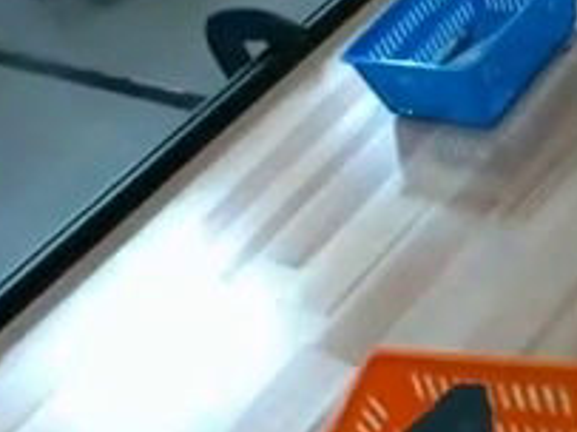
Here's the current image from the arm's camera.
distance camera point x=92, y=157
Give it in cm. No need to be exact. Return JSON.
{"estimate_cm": 280}
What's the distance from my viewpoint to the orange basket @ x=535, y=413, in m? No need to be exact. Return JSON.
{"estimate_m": 0.38}
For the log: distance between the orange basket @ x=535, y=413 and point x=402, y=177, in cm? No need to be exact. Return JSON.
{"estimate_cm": 25}
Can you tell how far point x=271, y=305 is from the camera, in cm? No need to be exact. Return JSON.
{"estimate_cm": 56}
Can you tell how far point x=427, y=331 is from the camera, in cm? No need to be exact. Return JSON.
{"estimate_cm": 49}
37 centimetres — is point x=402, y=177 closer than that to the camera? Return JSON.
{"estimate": false}
